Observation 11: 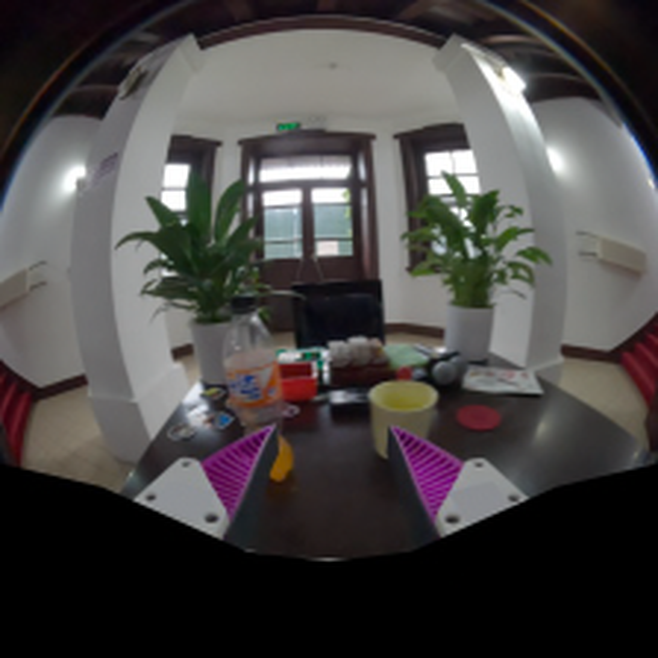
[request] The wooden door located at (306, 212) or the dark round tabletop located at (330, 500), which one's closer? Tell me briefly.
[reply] The dark round tabletop, I think.
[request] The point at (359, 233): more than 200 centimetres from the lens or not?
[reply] yep
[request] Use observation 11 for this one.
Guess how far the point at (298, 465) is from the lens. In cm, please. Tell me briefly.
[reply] Close to 34.8 centimetres.
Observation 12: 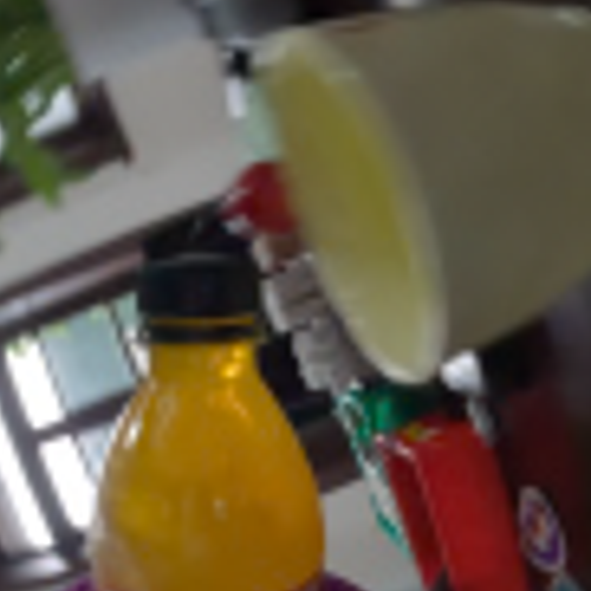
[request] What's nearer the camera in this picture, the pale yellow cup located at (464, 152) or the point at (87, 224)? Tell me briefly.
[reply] The pale yellow cup located at (464, 152), it seems.
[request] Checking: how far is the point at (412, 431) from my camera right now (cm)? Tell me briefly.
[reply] Maybe 36.5 centimetres.
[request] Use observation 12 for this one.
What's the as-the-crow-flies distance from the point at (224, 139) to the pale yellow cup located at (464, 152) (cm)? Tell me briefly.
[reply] Around 344.4 centimetres, point to point.
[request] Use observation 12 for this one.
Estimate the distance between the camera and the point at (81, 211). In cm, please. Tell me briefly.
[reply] Looks like 320.0 centimetres.
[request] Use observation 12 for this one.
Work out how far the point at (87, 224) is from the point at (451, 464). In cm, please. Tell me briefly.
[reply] I get 321.7 centimetres.
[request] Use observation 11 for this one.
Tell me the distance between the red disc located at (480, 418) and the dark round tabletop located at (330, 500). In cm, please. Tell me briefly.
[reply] They're about 31.8 centimetres apart.
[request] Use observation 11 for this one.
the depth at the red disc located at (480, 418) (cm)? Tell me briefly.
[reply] It's 40.7 centimetres away.
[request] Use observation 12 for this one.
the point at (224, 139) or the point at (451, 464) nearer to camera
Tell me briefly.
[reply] The point at (451, 464), it seems.
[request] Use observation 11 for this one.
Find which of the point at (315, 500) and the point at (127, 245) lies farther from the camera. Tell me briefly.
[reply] The point at (127, 245) is deeper.
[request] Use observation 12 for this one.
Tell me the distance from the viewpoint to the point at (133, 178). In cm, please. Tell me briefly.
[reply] Estimated at 327.2 centimetres.
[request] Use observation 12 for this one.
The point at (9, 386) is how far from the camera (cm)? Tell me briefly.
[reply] Its depth is about 339.8 centimetres.
